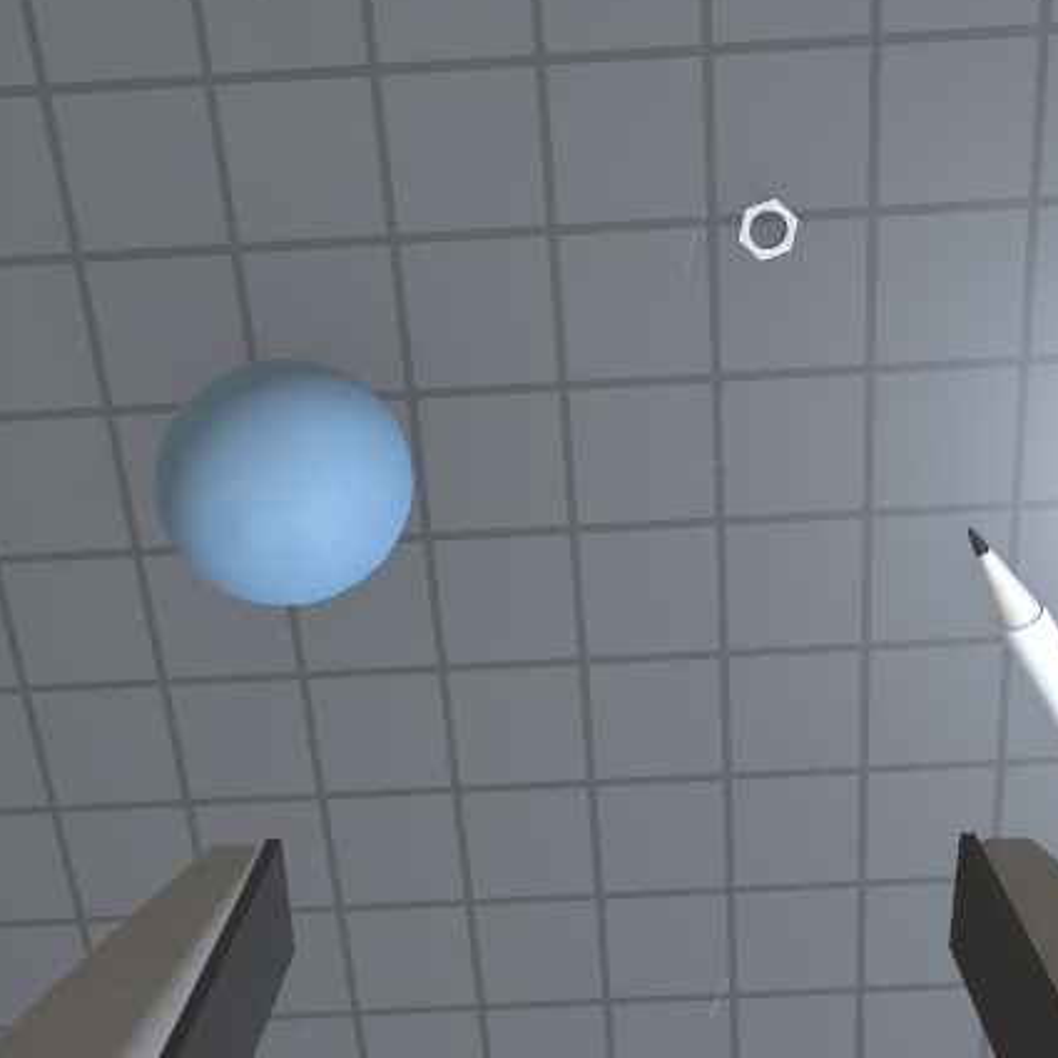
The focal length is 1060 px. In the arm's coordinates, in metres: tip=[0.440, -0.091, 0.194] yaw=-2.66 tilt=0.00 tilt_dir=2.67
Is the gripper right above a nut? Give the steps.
Nut: at (780, 242)
Going straight down, the gripper lands at: (615, 535)
Error right in the image ≈ 0.031 m
Error up in the image ≈ 0.058 m
Image right, in the arm's axes = (cos(yaw), sin(yaw)) = (cos(-2.66), sin(-2.66)) = (-0.886, -0.463)
Image up, in the arm's axes = (-sin(yaw), cos(yaw)) = (0.463, -0.886)
Move = error right * image right + error up * image up = 0.031 * (-0.886, -0.463) + 0.058 * (0.463, -0.886) = (-0.001, -0.066) m
Target = tip + move = (0.440, -0.091) + (-0.001, -0.066) = (0.439, -0.157) m
Distance to move = sqrt((-0.001)^2 + (-0.066)^2) = 0.066 m
Lined up (within 0.02 m)? 0.066 >= 0.02, so no
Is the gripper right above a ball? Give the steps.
Ball: at (282, 481)
Going straight down, the gripper lands at: (615, 535)
Error right in the image ≈ -0.052 m
Error up in the image ≈ 0.026 m
Image right, in the arm's axes = (cos(yaw), sin(yaw)) = (cos(-2.66), sin(-2.66)) = (-0.886, -0.463)
Image up, in the arm's axes = (-sin(yaw), cos(yaw)) = (0.463, -0.886)
Move = error right * image right + error up * image up = -0.052 * (-0.886, -0.463) + 0.026 * (0.463, -0.886) = (0.058, 0.001) m
Target = tip + move = (0.440, -0.091) + (0.058, 0.001) = (0.498, -0.090) m
Distance to move = sqrt(0.058^2 + 0.001^2) = 0.058 m
Lined up (within 0.02 m)? 0.058 >= 0.02, so no
